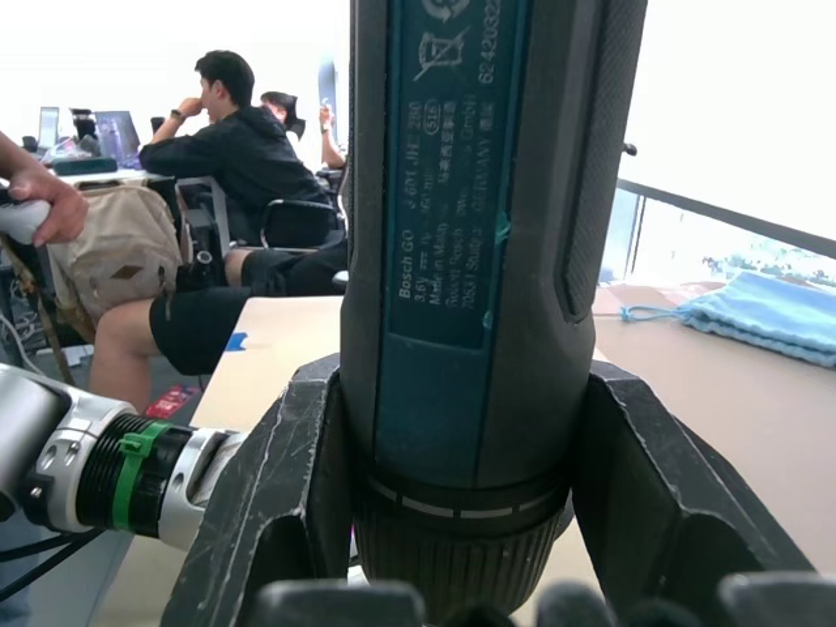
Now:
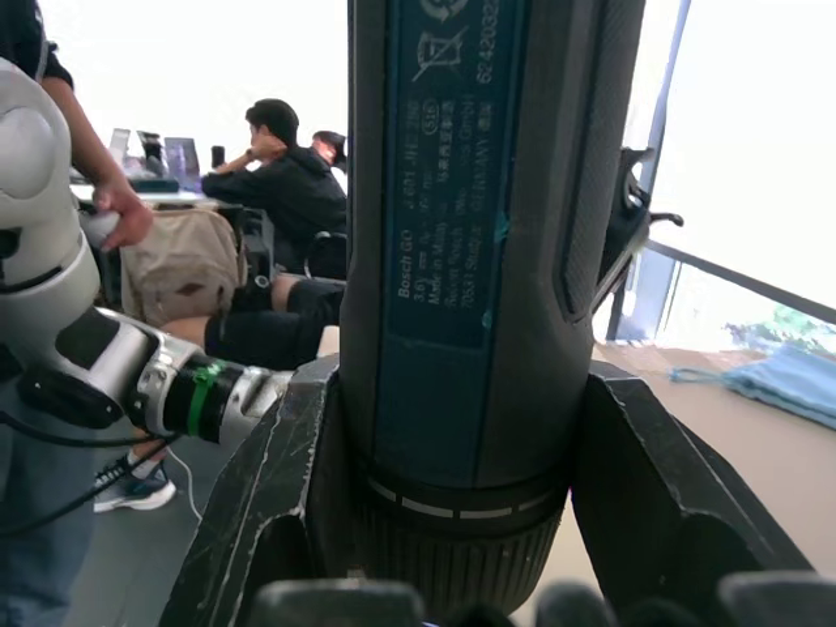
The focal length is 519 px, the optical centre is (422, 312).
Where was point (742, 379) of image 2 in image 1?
[696, 312]
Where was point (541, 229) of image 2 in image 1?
on the gripper
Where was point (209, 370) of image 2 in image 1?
moved
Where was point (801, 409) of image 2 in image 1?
[758, 339]
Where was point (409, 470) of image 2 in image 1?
on the gripper
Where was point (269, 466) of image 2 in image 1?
on the gripper
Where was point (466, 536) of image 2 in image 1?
on the gripper
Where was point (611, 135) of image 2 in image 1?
on the gripper
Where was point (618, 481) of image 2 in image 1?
on the gripper
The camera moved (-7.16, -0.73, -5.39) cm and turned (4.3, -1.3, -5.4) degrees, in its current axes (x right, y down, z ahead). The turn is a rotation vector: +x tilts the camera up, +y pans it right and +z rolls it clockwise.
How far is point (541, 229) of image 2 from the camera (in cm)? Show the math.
In image 1: it moves with the camera, so can't triangulate
Depth by eye ≈ 6.1 cm
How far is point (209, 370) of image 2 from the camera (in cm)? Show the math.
In image 1: it moved, so can't triangulate
Depth by eye ≈ 35.6 cm
